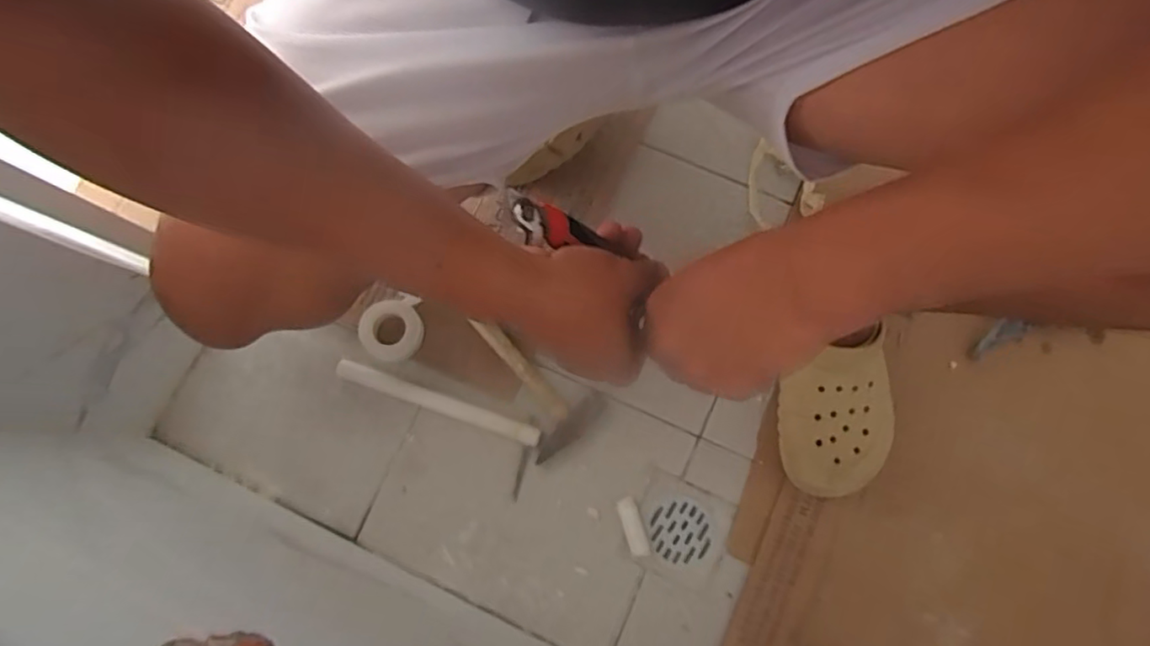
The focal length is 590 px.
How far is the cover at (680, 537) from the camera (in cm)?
65.0
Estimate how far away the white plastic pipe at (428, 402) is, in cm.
66.7
